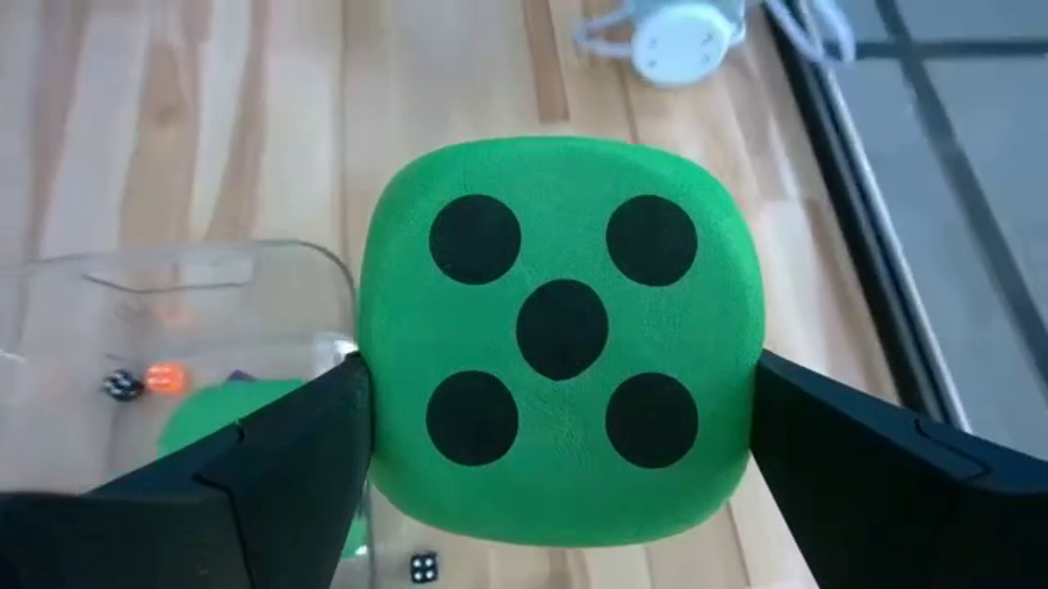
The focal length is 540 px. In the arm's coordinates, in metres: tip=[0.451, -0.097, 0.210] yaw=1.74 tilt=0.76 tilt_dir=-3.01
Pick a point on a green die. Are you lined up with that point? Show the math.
Green die: at (562, 305)
Going straight down, the gripper lands at: (570, 385)
Gap right in the image ≈ -0.003 m
Gap up in the image ≈ 0.012 m
Image right, in the arm's axes = (cos(yaw), sin(yaw)) = (cos(1.74), sin(1.74)) = (-0.168, 0.986)
Image up, in the arm's axes = (-sin(yaw), cos(yaw)) = (-0.986, -0.168)
Move = gap right × image right + gap up × image up = -0.003 × (-0.168, 0.986) + 0.012 × (-0.986, -0.168) = (-0.011, -0.005) m
Target = tip + move = (0.451, -0.097) + (-0.011, -0.005) = (0.440, -0.102) m
Length of the move = √((-0.011)² + (-0.005)²) = 0.012 m
Lined up (within 0.02 m)? 0.012 < 0.02, so yes
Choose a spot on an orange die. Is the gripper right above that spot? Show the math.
Orange die: at (166, 375)
Going straight down, the gripper lands at: (570, 385)
Gap right in the image ≈ -0.207 m
Gap up in the image ≈ 0.051 m
Image right, in the arm's axes = (cos(yaw), sin(yaw)) = (cos(1.74), sin(1.74)) = (-0.168, 0.986)
Image up, in the arm's axes = (-sin(yaw), cos(yaw)) = (-0.986, -0.168)
Move = gap right × image right + gap up × image up = -0.207 × (-0.168, 0.986) + 0.051 × (-0.986, -0.168) = (-0.016, -0.213) m
Target = tip + move = (0.451, -0.097) + (-0.016, -0.213) = (0.435, -0.310) m
Length of the move = √((-0.016)² + (-0.213)²) = 0.214 m
Lined up (within 0.02 m)? 0.214 ≥ 0.02, so no
